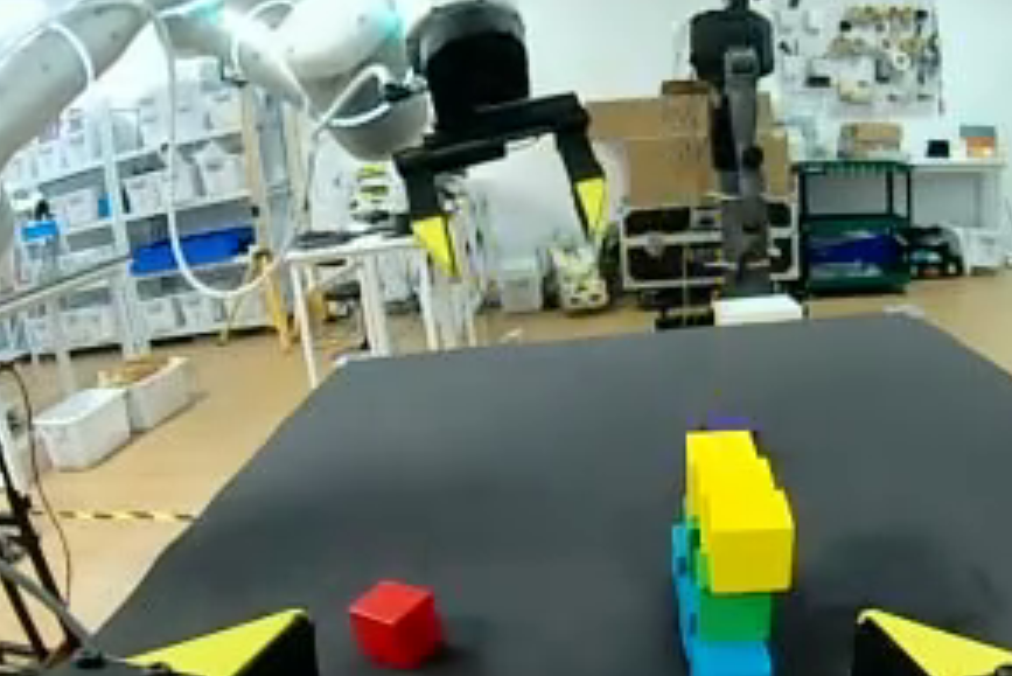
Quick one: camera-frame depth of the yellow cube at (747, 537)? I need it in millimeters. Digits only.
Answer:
262
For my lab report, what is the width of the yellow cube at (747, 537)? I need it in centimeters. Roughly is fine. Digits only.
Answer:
3
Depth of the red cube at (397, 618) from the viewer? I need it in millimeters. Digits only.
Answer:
318
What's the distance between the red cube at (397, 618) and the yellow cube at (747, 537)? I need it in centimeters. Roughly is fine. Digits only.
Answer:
17
